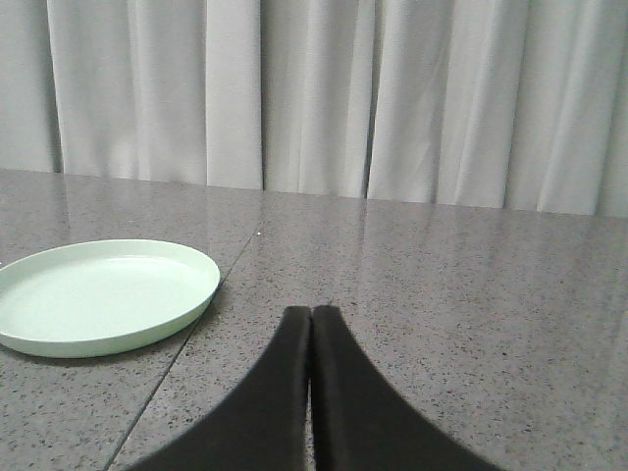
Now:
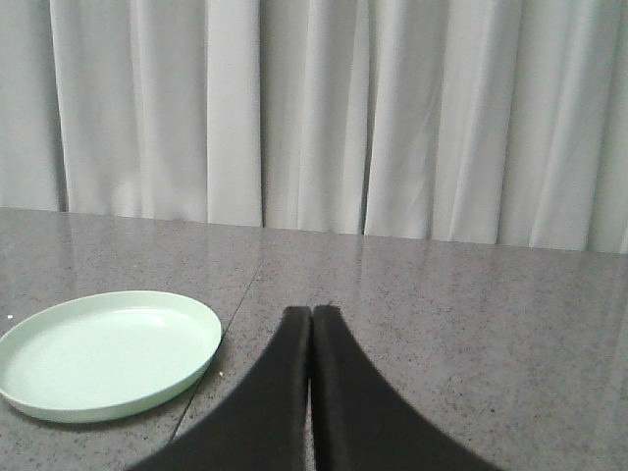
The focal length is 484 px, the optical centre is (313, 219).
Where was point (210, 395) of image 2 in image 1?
[207, 336]
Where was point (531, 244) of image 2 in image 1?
[539, 208]
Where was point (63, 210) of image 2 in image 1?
[57, 170]
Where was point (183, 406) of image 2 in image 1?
[178, 344]
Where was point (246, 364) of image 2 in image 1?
[246, 310]
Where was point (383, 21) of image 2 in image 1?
out of view
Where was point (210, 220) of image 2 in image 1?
[209, 182]
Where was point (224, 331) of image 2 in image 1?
[222, 279]
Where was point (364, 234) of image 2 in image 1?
[367, 197]
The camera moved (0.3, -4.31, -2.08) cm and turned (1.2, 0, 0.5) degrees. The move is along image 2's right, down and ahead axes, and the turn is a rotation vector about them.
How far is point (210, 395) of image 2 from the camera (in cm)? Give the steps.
In image 1: (207, 336)
Lens distortion: small
Corrected for the turn = (207, 336) rotated by (-1.2, 0, -0.5) degrees = (208, 348)
Disparity in y = 348 - 395 = -47 px
Pixels from centre = 348 - 219 = 129 px
Depth = (focal length * move down - pixels from centre * move ahead) / disparity = (484 * (-4.31) - 129 * (-2.08)) / (-47) = (-2086.04 - (-268.32)) / (-47) = -1817.72 / (-47) = 38.7 cm
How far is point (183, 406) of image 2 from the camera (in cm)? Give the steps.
In image 1: (178, 344)
Lens distortion: small
Corrected for the turn = (178, 344) rotated by (-1.2, 0, -0.5) degrees = (178, 356)
Disparity in y = 356 - 406 = -50 px
Pixels from centre = 356 - 219 = 137 px
Depth = (focal length * move down - pixels from centre * move ahead) / disparity = (484 * (-4.31) - 137 * (-2.08)) / (-50) = (-2086.04 - (-284.96)) / (-50) = -1801.08 / (-50) = 36.0 cm
